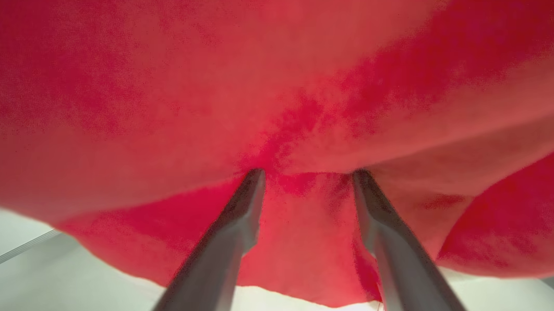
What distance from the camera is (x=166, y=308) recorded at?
59 mm

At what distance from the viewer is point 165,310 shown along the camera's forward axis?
58 millimetres

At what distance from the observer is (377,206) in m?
0.084

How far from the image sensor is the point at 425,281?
59 millimetres

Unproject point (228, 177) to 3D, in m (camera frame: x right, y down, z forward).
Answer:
(-0.021, 0.010, 0.116)

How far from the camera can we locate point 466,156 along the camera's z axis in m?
0.091

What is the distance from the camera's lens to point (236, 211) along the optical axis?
0.089 metres

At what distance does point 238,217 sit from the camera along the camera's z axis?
0.284ft

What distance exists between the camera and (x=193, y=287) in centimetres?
6.5

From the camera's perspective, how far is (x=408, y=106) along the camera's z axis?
82 mm
